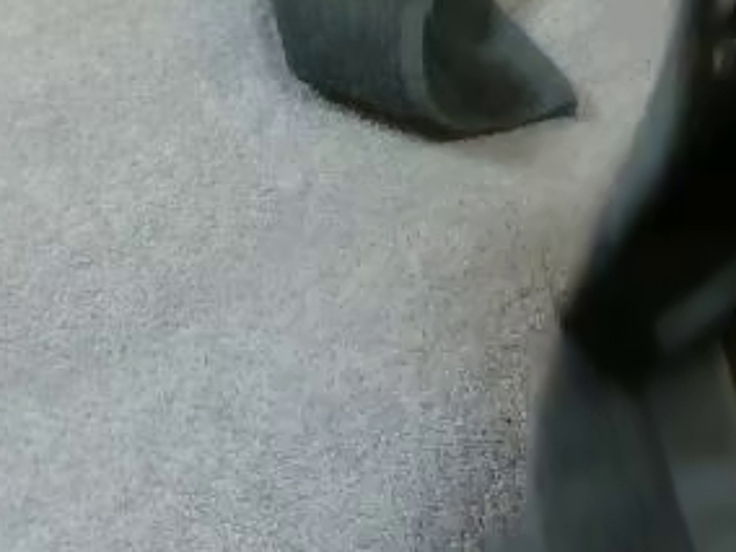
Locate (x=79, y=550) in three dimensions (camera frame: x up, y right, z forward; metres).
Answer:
(-0.079, -0.083, 0.463)

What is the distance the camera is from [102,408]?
19.65 inches

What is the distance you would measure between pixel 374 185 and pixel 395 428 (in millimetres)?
110

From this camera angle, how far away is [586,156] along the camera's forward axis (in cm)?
58.0

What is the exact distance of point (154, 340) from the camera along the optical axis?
0.518m

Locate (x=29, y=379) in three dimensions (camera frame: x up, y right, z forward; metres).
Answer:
(-0.033, -0.106, 0.507)

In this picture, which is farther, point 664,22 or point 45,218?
point 664,22

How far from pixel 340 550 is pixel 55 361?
116 millimetres

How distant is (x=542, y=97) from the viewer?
59.6cm

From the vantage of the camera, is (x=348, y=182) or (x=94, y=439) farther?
(x=348, y=182)

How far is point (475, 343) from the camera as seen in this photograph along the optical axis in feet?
1.699

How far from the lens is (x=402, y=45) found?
0.568 meters

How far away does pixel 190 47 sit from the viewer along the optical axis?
0.620 m

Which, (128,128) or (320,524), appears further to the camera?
(128,128)

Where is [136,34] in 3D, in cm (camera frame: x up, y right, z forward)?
(9.4, -9.0, 62.4)

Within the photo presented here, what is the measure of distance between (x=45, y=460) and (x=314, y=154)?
0.517ft

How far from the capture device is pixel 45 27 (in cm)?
62.6

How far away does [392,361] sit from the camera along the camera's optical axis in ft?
1.681

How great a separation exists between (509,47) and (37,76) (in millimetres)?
179

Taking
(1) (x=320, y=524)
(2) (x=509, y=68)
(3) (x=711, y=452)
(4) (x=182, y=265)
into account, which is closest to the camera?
(3) (x=711, y=452)

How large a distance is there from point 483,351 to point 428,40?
0.452ft

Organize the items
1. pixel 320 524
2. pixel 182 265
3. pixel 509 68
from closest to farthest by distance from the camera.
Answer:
pixel 320 524
pixel 182 265
pixel 509 68

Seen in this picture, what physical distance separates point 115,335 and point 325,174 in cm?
10.1
